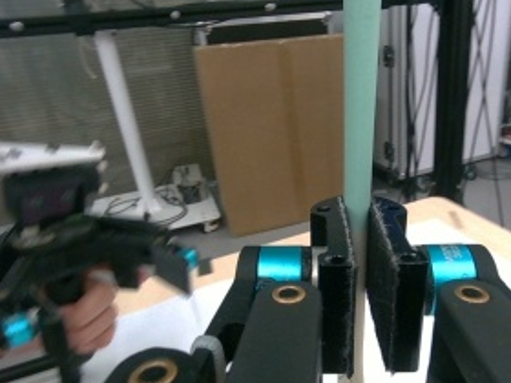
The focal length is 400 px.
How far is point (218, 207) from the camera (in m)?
2.13
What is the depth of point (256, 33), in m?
1.91
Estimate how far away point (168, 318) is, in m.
0.47
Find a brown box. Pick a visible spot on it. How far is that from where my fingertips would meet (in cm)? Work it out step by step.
Where the fingertips would meet: pixel (345, 239), depth ≈ 11.2 cm
Brown box: pixel (269, 81), depth ≈ 177.6 cm
Ahead = object depth - fingertip depth = 177.6 - 11.2 = 166.4 cm
Right of the fingertips ≈ -20.8 cm
Down from the fingertips ≈ -61.3 cm
Straight-line distance = sqrt(ahead^2 + right^2 + down^2) = sqrt(166.4^2 + (-20.8)^2 + (-61.3)^2) = 178.5 cm
